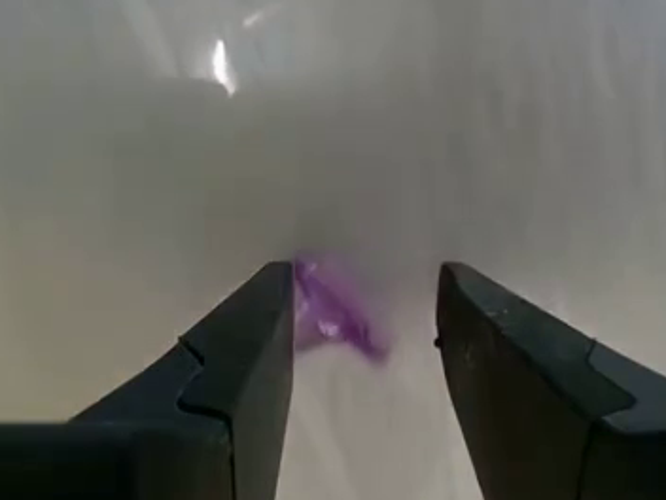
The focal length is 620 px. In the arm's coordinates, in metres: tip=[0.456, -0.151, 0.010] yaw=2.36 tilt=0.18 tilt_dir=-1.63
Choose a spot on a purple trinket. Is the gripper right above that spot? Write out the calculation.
Purple trinket: at (335, 311)
Going straight down, the gripper lands at: (382, 284)
Gap right in the image ≈ -0.009 m
Gap up in the image ≈ -0.006 m
Image right, in the arm's axes = (cos(yaw), sin(yaw)) = (cos(2.36), sin(2.36)) = (-0.710, 0.704)
Image up, in the arm's axes = (-sin(yaw), cos(yaw)) = (-0.704, -0.710)
Move = gap right * image right + gap up * image up = -0.009 * (-0.710, 0.704) + (-0.006) * (-0.704, -0.710) = (0.011, -0.002) m
Goal = tip + move = (0.456, -0.151) + (0.011, -0.002) = (0.467, -0.153) m
Length of the move = sqrt(0.011^2 + (-0.002)^2) = 0.011 m
Lined up (within 0.02 m)? 0.011 < 0.02, so yes
